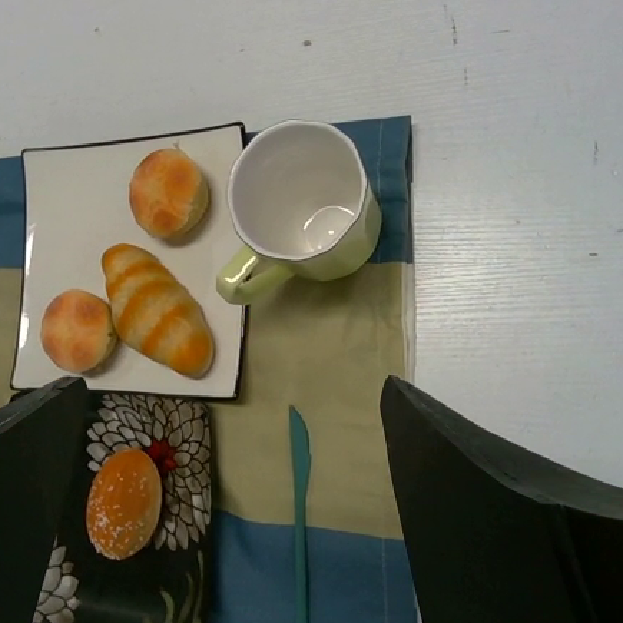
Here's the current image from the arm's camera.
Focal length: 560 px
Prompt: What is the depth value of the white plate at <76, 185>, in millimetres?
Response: 486 millimetres.

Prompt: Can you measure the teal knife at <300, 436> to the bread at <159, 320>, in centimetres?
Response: 13.4 centimetres.

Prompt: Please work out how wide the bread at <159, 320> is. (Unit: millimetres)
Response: 60 millimetres.

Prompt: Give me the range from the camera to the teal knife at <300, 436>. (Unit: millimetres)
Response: 412 millimetres.

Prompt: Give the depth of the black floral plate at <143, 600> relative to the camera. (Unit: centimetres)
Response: 43.7 centimetres.

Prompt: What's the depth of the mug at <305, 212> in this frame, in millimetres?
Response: 406 millimetres.

